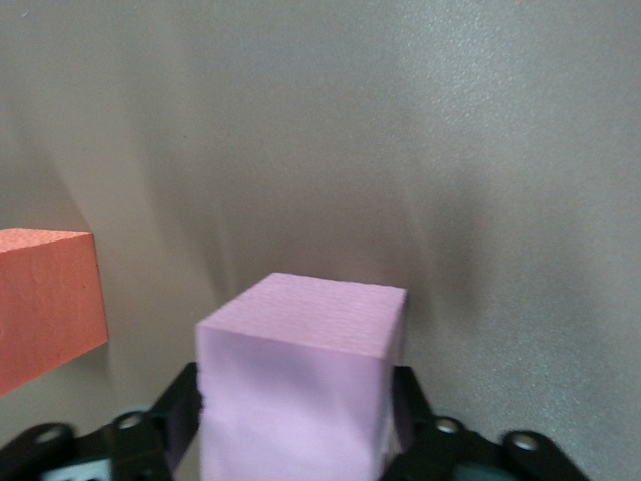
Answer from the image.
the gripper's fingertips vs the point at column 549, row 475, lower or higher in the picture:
higher
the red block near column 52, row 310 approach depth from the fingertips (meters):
0.025
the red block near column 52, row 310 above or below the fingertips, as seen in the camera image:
above
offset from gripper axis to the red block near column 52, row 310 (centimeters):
left by 12.1 and up by 2.8
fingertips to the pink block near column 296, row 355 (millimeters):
60
